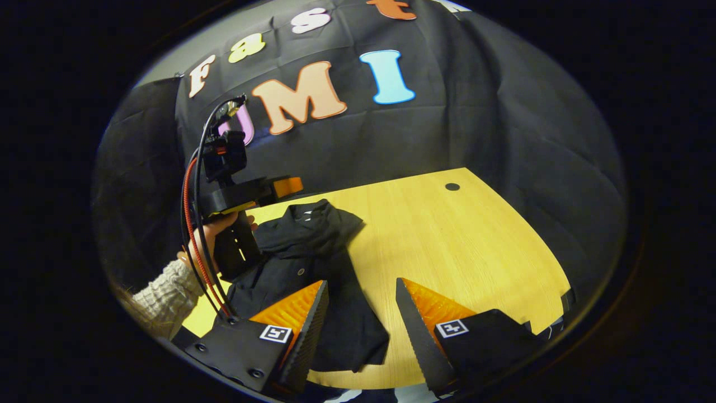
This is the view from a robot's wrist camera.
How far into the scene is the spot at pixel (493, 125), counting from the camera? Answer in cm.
51.8 cm

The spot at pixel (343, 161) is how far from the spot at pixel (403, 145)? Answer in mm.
255 mm

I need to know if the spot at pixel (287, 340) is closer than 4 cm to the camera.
nope

